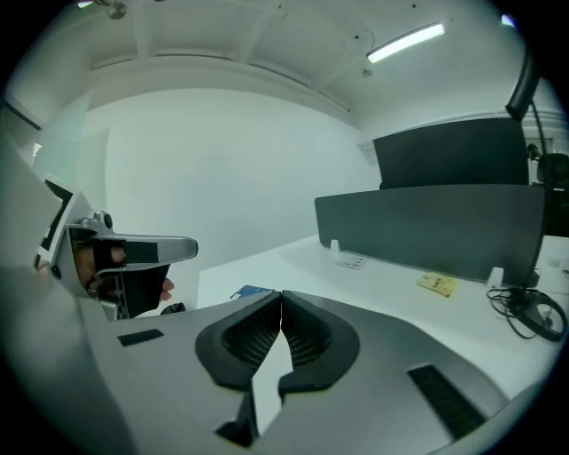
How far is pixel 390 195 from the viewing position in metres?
0.337

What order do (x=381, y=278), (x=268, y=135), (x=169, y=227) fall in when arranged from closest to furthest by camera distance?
(x=381, y=278) → (x=169, y=227) → (x=268, y=135)

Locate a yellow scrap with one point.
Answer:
(437,283)

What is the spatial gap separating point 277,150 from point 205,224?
1.175 meters

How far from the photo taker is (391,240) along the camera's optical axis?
0.363 meters

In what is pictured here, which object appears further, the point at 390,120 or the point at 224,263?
the point at 390,120

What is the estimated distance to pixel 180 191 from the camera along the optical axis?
102.4 centimetres

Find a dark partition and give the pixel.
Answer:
[427,222]

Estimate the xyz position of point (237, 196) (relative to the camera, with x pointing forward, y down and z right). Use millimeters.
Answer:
(1300, -281, -448)

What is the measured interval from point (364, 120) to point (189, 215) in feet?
12.939

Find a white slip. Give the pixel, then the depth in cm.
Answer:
(352, 260), 46.4 cm

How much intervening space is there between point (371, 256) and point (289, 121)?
1.960m

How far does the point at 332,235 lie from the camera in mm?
586

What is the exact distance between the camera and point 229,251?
126.9 cm

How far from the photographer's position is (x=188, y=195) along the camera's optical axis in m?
1.066

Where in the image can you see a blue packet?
[252, 291]

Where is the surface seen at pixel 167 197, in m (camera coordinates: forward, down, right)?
(0.968, -0.240, -1.019)

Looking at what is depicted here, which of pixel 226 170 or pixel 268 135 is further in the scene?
pixel 268 135

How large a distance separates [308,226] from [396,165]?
1384 millimetres

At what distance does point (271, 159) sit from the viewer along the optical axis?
1.478 meters

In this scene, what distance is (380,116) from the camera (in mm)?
2070
